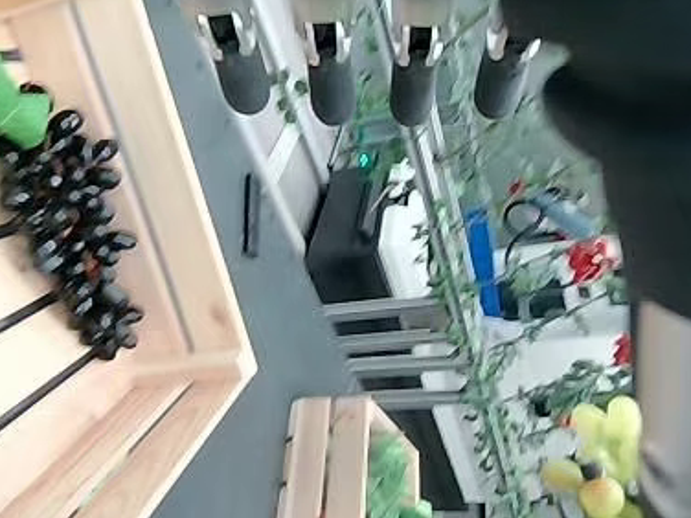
Question: Pick the nearer of the point at (x=193, y=59) and the point at (x=611, y=212). Use a full sentence.
Answer: Between the point at (x=193, y=59) and the point at (x=611, y=212), the one more in the foreground is the point at (x=611, y=212).

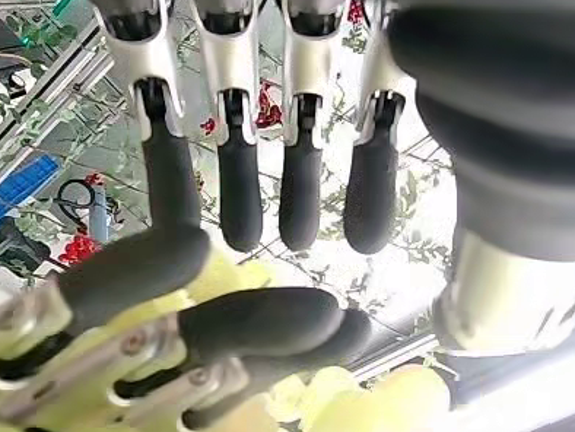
Question: Pick the nearer of the point at (x=310, y=151) and the point at (x=172, y=60). Use a full sentence.
Answer: Between the point at (x=310, y=151) and the point at (x=172, y=60), the one more in the foreground is the point at (x=172, y=60).

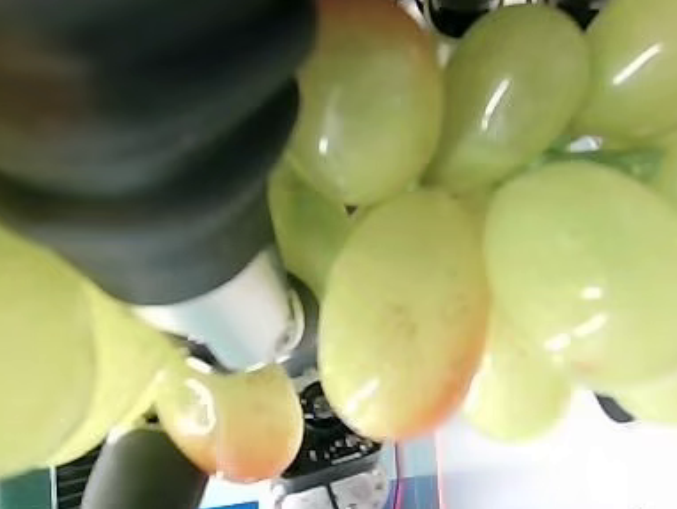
Question: Pick the nearer of the point at (x=562, y=80) and the point at (x=357, y=467). Use a full sentence.
Answer: Between the point at (x=562, y=80) and the point at (x=357, y=467), the one more in the foreground is the point at (x=562, y=80).

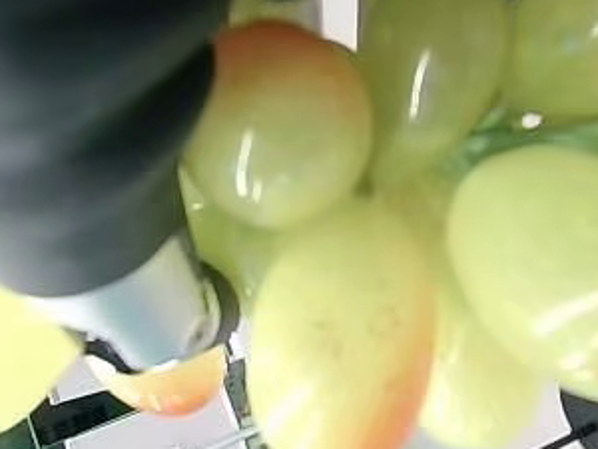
Question: Pick the nearer of the point at (x=294, y=0) and the point at (x=16, y=180). Use a full sentence.
Answer: Between the point at (x=294, y=0) and the point at (x=16, y=180), the one more in the foreground is the point at (x=16, y=180).

